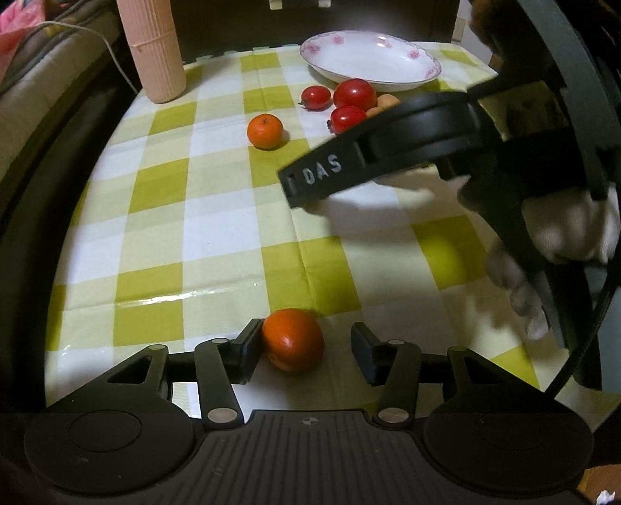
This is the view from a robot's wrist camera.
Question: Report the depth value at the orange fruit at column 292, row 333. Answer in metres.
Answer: It's about 0.138 m away.

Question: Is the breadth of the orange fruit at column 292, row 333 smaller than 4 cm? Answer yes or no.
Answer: yes

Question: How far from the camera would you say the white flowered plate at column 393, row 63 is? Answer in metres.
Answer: 0.318 m or so.

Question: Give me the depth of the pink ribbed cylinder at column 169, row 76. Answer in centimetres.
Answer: Its depth is about 26.0 cm.

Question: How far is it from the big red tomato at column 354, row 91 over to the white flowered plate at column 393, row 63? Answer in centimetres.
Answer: Straight line: 15.6 cm.

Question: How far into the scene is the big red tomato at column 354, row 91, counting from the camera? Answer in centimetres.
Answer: The camera is 23.8 cm from the big red tomato at column 354, row 91.

